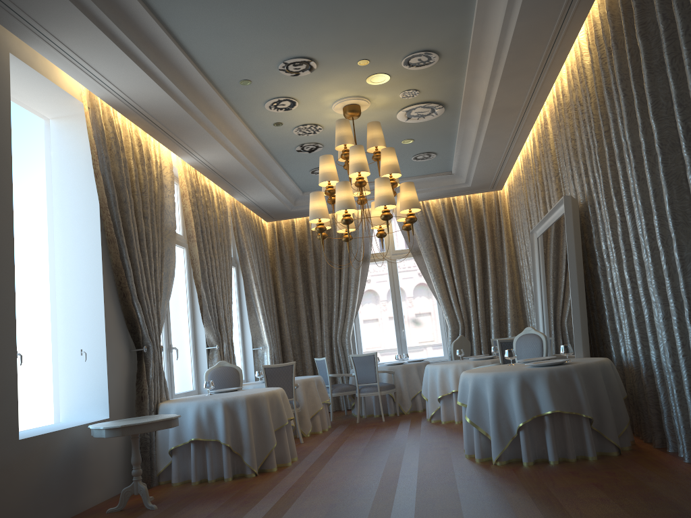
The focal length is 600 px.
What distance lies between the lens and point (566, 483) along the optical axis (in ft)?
15.0

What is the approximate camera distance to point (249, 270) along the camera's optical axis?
11029 mm

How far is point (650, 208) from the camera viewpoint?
5.09 metres

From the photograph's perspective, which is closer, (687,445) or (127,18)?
(687,445)

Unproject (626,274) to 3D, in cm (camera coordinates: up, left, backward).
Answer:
(-15, -267, -568)

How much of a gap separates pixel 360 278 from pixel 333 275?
56 centimetres

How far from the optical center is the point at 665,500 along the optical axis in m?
3.90

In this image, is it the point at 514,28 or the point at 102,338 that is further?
the point at 102,338

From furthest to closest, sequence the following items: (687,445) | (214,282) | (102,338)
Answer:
(214,282), (102,338), (687,445)

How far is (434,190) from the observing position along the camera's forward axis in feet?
38.4

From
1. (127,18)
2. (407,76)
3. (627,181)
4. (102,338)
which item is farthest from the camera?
(407,76)

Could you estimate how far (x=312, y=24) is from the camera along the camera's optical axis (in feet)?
19.0

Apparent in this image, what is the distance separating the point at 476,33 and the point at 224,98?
3001 mm

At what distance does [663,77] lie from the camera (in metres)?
4.63

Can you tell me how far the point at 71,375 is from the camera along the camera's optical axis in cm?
619

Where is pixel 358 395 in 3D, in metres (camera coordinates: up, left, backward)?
(-2.24, -0.22, -9.81)

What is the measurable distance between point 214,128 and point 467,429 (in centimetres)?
468

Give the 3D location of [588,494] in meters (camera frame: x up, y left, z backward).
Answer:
(-1.66, -1.72, -4.23)

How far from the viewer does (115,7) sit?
504 centimetres

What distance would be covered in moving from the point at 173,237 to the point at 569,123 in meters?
5.18

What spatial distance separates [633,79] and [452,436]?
4.51 m

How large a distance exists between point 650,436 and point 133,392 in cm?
535
